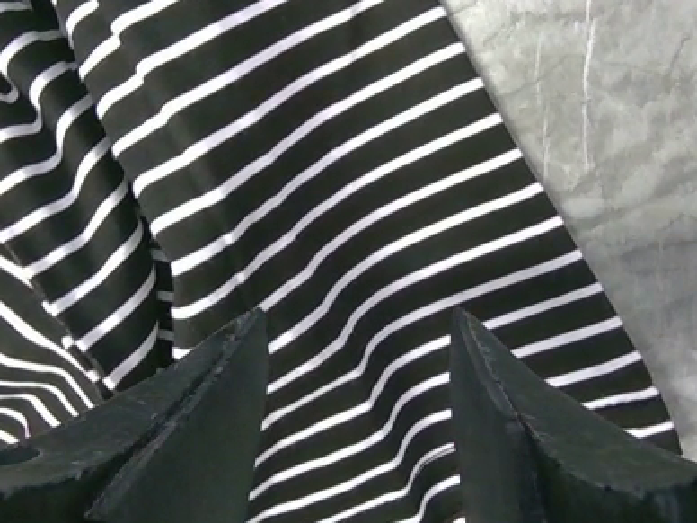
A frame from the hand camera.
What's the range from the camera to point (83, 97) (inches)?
7.2 in.
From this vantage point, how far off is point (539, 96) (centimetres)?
17.0 cm.
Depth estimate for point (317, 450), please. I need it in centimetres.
20.3 cm.
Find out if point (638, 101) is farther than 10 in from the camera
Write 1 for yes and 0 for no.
0
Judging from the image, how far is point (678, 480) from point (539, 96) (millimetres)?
125 mm.
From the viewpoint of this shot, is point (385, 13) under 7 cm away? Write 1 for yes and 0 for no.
0
